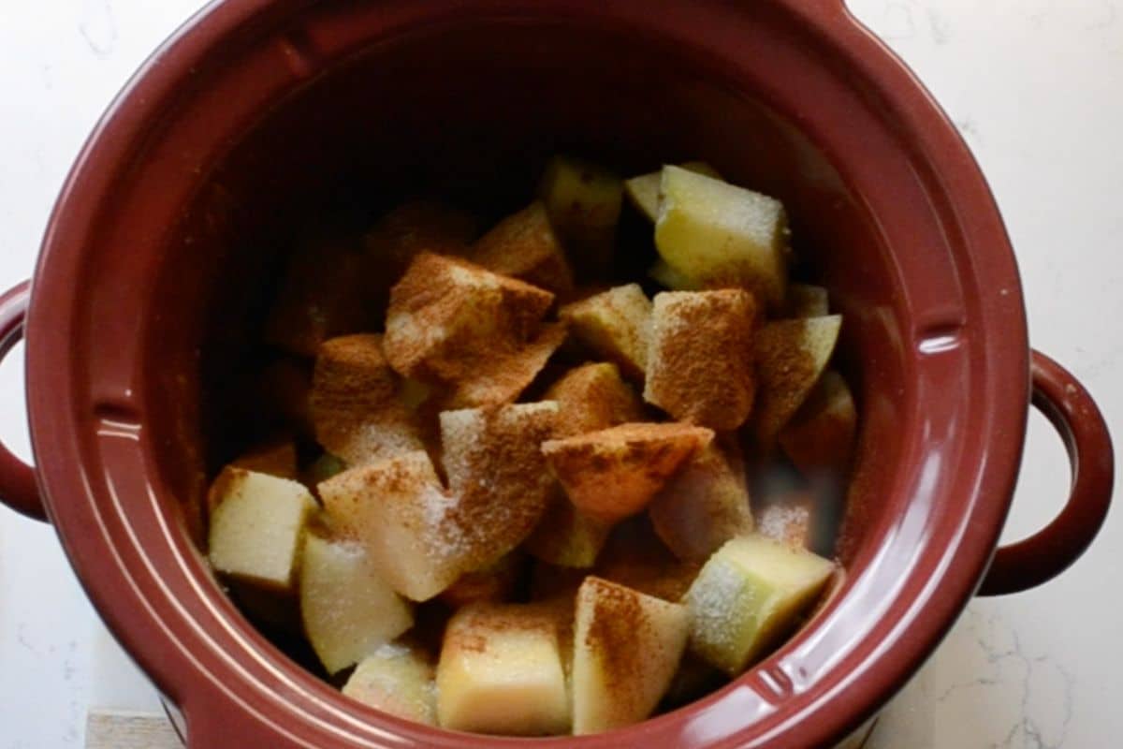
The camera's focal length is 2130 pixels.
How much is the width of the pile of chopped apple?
roughly 15.3 centimeters
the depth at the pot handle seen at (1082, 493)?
roughly 48.8 centimeters
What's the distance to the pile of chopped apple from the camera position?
roughly 48.4 centimeters
